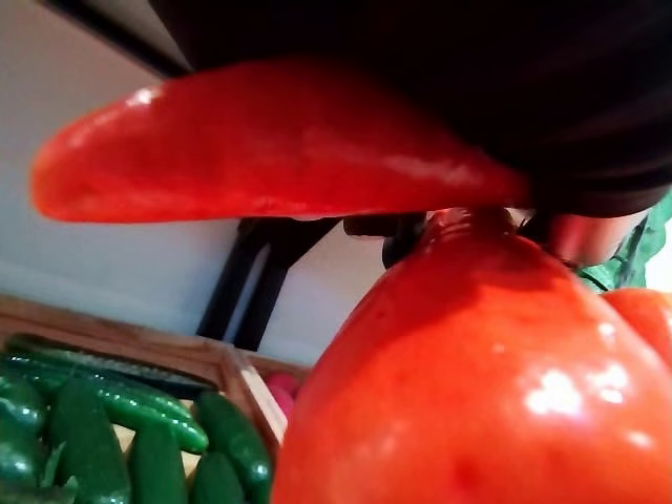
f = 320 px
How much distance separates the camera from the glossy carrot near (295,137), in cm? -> about 6.3cm
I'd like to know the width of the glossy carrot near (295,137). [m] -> about 0.031m
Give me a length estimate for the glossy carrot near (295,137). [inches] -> about 3.3in
